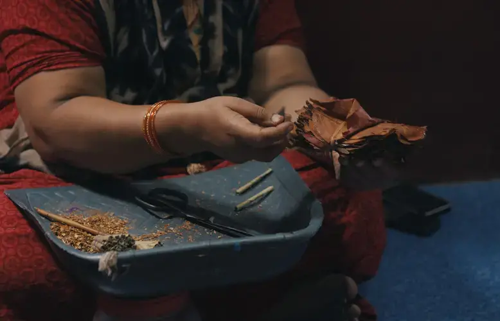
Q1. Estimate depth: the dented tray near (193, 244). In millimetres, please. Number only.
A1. 1083

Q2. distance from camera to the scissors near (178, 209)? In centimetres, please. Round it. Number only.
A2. 122

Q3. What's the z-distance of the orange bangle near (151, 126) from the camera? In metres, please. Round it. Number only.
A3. 1.20

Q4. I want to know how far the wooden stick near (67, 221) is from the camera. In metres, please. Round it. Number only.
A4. 1.17

